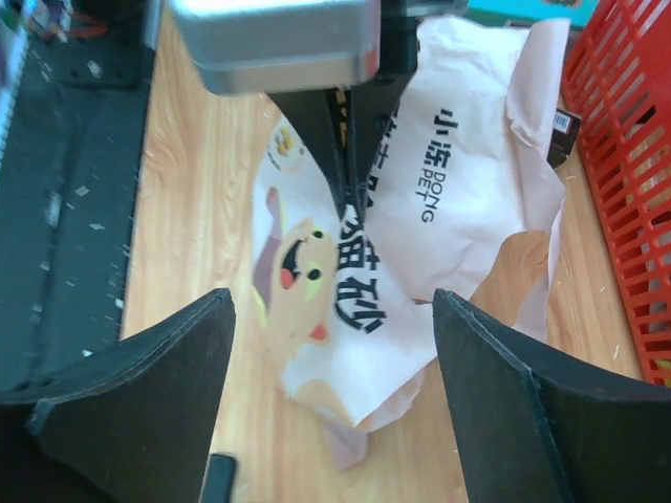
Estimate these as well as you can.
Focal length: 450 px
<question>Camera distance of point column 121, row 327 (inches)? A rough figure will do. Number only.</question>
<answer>14</answer>
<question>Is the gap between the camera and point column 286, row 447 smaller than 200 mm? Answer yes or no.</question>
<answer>No.</answer>
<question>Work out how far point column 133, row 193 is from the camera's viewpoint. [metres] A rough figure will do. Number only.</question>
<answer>0.39</answer>
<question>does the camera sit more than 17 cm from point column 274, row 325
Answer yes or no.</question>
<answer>Yes.</answer>
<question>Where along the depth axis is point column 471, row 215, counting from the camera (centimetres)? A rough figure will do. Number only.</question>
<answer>24</answer>
